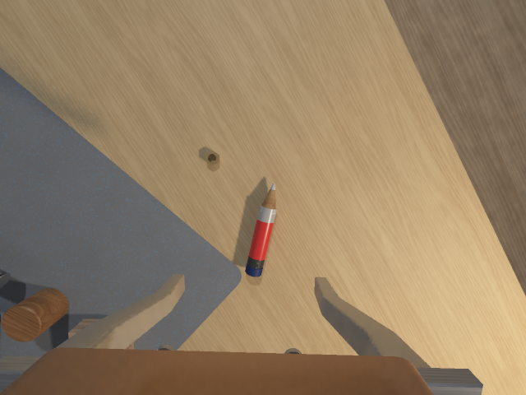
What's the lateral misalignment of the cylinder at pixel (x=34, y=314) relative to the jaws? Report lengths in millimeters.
213 to the left

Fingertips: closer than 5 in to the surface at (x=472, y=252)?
No.

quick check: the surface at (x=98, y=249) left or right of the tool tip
left

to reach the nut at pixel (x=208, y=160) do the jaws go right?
No.

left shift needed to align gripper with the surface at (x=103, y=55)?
Yes.

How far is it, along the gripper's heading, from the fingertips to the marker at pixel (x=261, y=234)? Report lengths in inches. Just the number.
5

